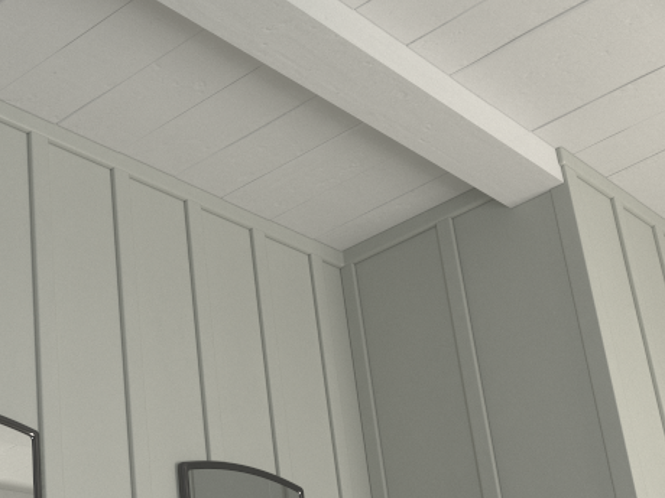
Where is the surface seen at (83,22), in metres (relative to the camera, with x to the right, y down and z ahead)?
(-0.51, -0.46, 2.68)

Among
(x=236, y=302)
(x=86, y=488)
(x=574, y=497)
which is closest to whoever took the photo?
(x=86, y=488)

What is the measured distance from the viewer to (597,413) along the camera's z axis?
3.07 metres

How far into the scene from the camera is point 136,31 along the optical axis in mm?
2727

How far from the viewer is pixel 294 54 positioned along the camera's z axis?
106 inches

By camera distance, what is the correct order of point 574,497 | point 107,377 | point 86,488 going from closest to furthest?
1. point 86,488
2. point 107,377
3. point 574,497

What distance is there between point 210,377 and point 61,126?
677mm

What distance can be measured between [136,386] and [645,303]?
1.41m

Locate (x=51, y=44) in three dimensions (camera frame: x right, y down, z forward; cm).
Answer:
(-58, -42, 273)

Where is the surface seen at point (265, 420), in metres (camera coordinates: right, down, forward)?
(-0.17, 0.43, 3.19)

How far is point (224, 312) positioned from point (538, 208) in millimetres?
866

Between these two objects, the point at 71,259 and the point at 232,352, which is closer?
the point at 71,259

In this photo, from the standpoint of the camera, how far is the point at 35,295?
2.75 meters

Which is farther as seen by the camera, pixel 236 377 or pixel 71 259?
pixel 236 377

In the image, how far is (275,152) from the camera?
322cm

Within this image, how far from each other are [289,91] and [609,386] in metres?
1.04

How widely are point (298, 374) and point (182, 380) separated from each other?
449 mm

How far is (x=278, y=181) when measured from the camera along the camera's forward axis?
3.34 meters

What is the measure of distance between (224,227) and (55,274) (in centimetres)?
65

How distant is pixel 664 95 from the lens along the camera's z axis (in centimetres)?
319

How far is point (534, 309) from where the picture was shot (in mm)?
3277

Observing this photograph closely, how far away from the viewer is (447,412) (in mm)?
3359
